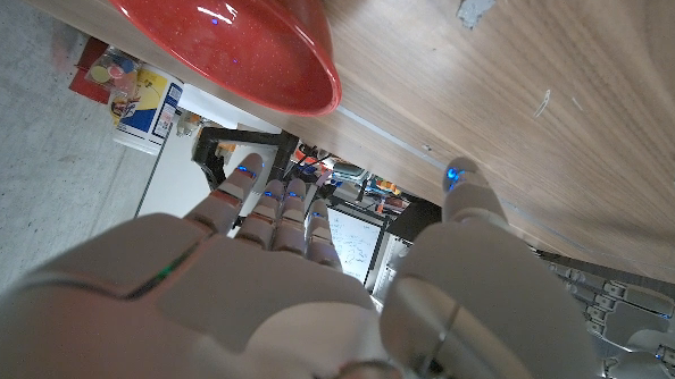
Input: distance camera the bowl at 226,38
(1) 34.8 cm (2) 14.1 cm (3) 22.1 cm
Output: 3
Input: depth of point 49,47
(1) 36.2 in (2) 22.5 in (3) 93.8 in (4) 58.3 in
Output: 2
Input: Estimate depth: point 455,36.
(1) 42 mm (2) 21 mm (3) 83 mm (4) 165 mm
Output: 4
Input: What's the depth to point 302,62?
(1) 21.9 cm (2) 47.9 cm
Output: 1
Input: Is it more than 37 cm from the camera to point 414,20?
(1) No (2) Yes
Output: 1
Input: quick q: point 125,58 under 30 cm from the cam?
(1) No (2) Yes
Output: 1
